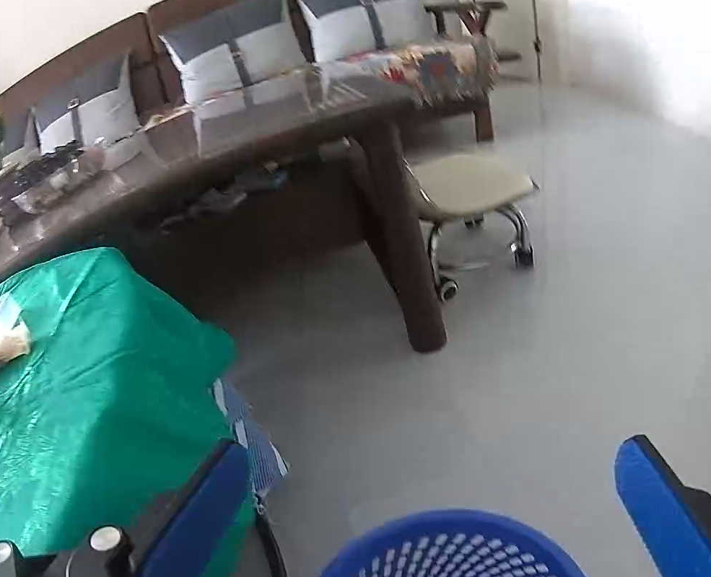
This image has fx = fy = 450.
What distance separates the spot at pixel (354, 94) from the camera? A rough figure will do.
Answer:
About 27 inches
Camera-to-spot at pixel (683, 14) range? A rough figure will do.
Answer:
About 52 inches
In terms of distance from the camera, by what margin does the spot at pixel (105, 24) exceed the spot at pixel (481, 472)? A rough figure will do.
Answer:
About 42 inches
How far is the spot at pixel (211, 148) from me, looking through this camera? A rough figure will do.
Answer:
About 25 inches
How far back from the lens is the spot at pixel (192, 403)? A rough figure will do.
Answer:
About 13 inches
